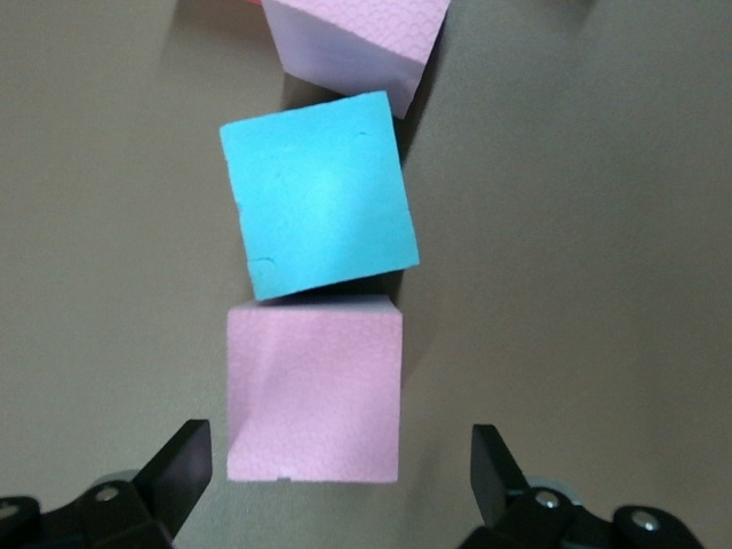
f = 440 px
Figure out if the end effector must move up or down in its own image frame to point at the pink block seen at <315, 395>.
up

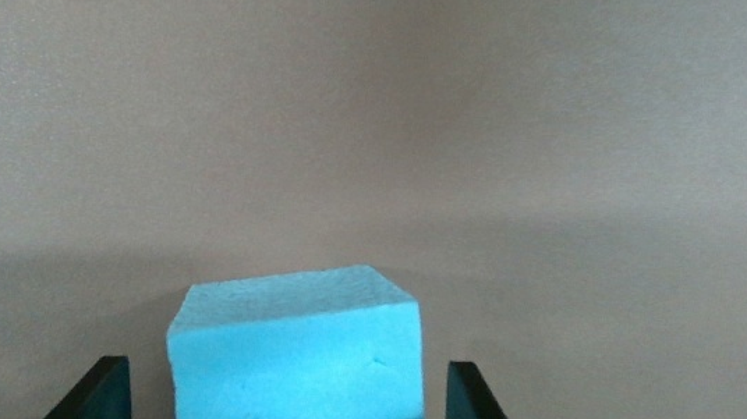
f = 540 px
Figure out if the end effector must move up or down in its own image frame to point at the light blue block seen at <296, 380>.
up

